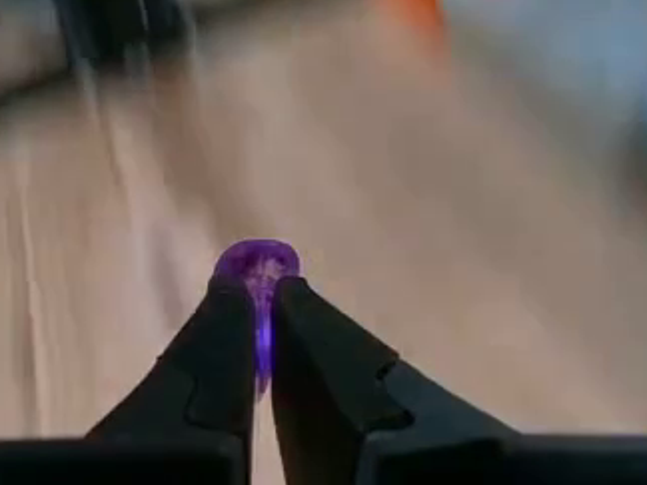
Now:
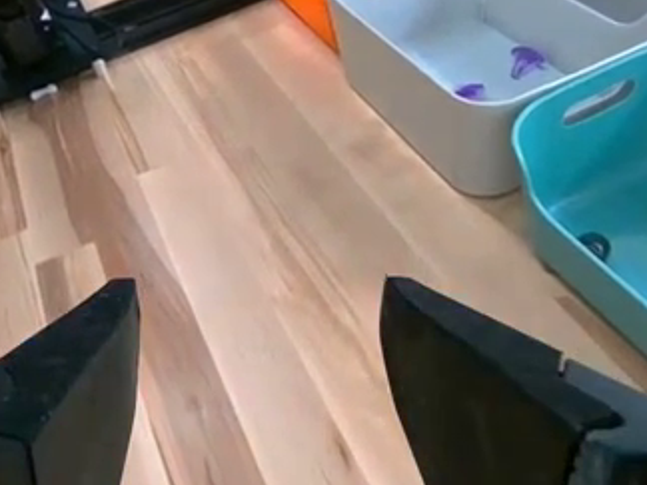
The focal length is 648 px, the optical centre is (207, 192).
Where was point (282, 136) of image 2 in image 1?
[384, 127]
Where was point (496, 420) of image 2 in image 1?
on the gripper
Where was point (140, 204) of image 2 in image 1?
[242, 192]
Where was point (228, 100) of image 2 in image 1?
[326, 89]
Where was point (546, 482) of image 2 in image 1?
on the gripper
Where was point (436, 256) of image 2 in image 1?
[551, 252]
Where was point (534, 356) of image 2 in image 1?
on the gripper
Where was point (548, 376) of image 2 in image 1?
on the gripper
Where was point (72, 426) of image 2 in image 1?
on the gripper
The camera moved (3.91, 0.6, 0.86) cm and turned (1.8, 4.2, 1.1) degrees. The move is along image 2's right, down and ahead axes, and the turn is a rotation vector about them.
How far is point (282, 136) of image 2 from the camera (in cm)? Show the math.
Same point in image 1: (384, 127)
Lens distortion: small
With the camera's turn undone = (384, 127) rotated by (-1.8, -4.2, -1.1) degrees = (332, 146)
Shift in x = 332 - 282 = 50 px
Pixels from centre = 332 - 207 = 125 px
Depth = (focal length · move right - pixels from centre · move ahead) / shift = (648 · 3.91 - 125 · 0.86) / 50 = (2533.68 - 107.5) / 50 = 2426.18 / 50 = 48.5 cm
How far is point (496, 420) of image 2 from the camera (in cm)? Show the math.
Same point in image 1: it moves with the camera, so can't triangulate
Depth by eye ≈ 7.1 cm
